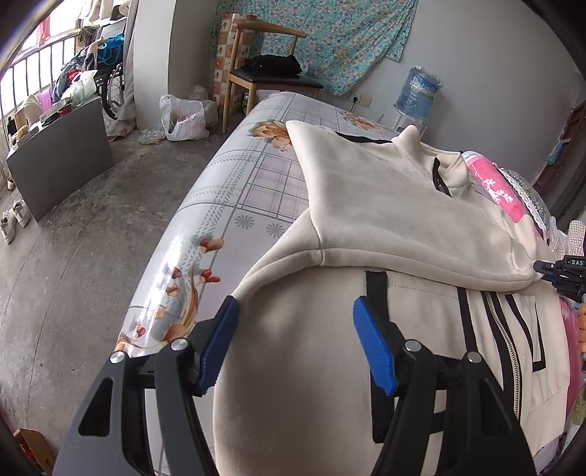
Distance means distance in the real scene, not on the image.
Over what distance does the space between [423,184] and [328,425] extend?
0.321 metres

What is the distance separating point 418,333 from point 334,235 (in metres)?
0.096

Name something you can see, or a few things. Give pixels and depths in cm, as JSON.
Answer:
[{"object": "chair", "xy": [267, 77], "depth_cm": 82.0}, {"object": "bed", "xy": [227, 205], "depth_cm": 18.0}]

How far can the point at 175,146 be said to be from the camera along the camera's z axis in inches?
41.03

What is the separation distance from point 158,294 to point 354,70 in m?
1.809

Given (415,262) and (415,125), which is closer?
(415,262)

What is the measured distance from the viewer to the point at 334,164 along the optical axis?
0.725ft

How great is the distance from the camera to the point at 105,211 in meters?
0.694

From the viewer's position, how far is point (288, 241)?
14.5 cm

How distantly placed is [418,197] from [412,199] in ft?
0.054

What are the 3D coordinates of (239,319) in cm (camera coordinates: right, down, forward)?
(-2.8, 3.8, 11.2)

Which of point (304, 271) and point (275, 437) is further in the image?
point (304, 271)

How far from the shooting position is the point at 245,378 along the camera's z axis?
9.5 centimetres

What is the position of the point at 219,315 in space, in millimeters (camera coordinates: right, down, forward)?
(-34, 31, 96)

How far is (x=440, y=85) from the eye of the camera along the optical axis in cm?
102.3

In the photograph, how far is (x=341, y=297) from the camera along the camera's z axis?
0.146 metres

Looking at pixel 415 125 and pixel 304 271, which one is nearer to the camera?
pixel 304 271

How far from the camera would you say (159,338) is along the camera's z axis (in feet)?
0.351
